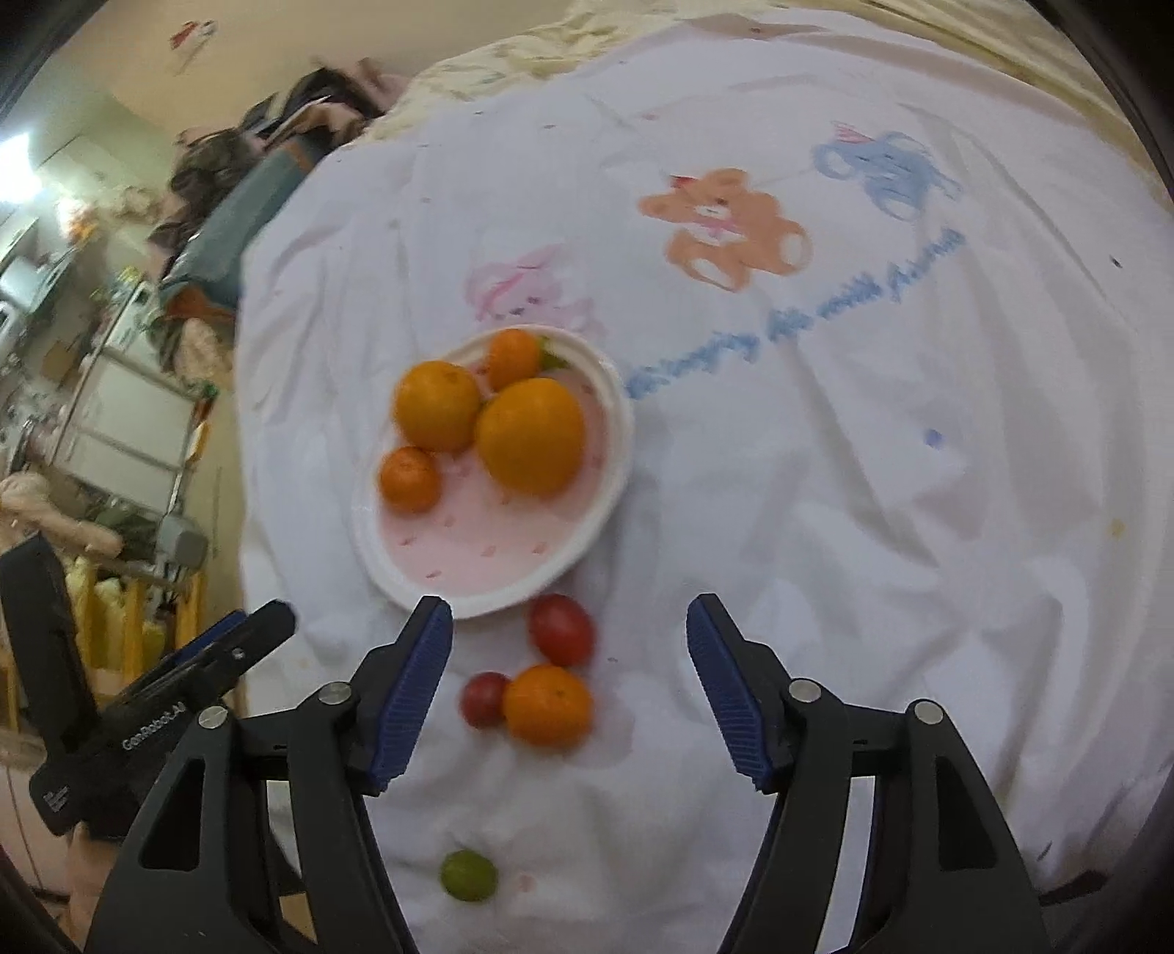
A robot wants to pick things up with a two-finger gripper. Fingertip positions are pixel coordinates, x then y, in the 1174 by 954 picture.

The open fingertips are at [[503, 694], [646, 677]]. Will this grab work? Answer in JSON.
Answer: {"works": false, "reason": "blocked"}

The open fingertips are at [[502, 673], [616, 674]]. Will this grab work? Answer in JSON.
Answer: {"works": false, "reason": "blocked"}

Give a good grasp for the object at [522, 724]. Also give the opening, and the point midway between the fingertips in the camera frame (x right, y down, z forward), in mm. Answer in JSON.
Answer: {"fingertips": [[536, 749], [601, 605]], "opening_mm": 83, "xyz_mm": [-1, 95, 208]}

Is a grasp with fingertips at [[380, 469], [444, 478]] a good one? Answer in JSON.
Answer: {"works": true}

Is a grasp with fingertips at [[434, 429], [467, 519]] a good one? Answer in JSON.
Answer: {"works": false, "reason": "finger_hits_object"}

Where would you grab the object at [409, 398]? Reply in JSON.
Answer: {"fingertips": [[449, 357], [452, 456]]}

